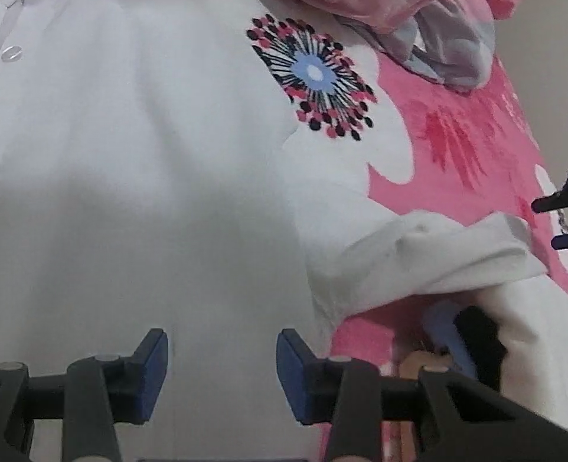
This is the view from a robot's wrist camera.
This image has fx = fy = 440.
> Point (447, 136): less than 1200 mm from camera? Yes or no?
yes
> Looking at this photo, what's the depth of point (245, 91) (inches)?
10.9 in
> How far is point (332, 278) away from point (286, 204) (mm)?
51 mm
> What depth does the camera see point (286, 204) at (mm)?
264 mm
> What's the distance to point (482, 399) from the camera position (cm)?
8.0 cm
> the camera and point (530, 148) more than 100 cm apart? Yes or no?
no
